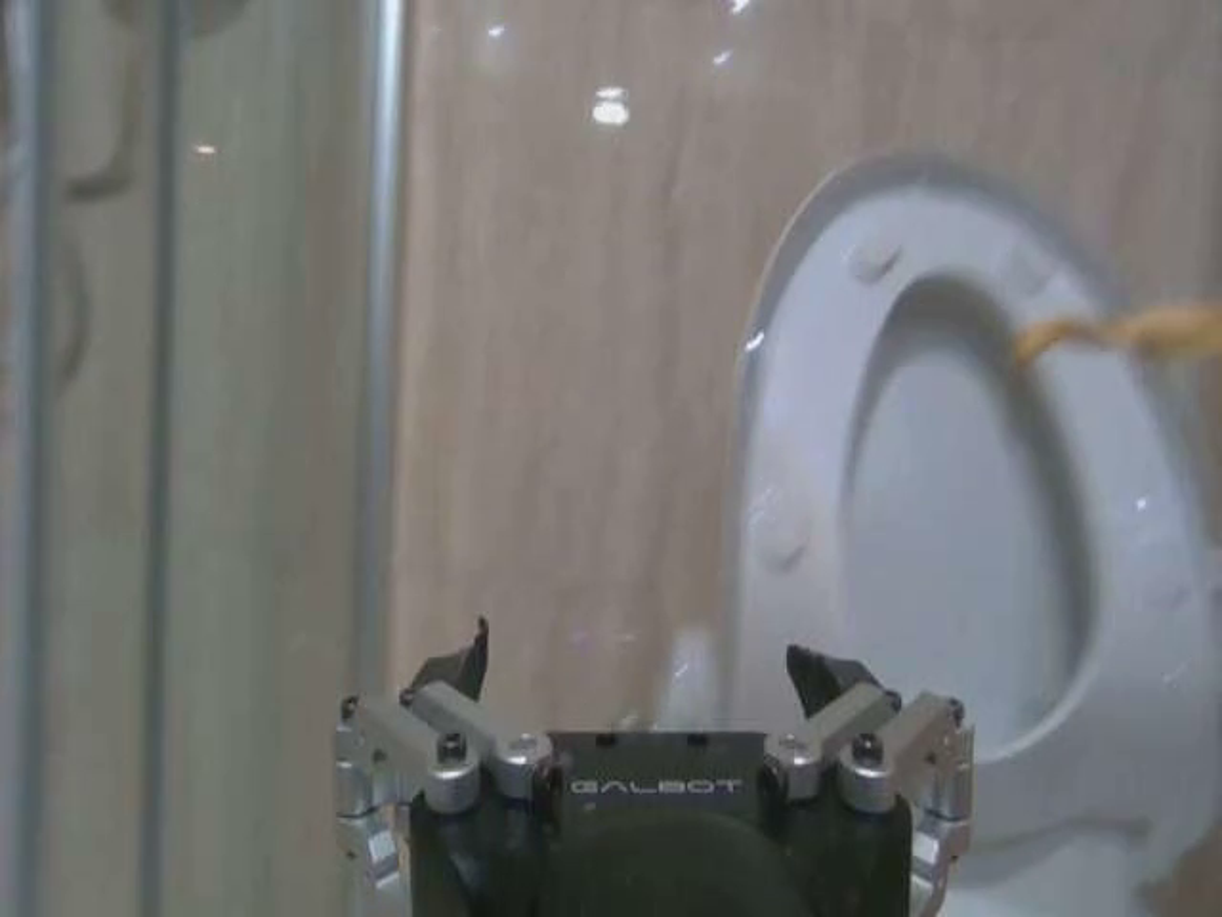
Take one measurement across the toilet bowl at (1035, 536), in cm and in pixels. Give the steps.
True span ≈ 36.2 cm
Opposite edges: (732, 532), (1203, 539)
Span in pixels = √((1203 − 732)² + (539 − 532)²) = 471 px
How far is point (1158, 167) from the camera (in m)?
0.80
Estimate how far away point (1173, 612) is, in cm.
46.1
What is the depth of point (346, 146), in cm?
74.0
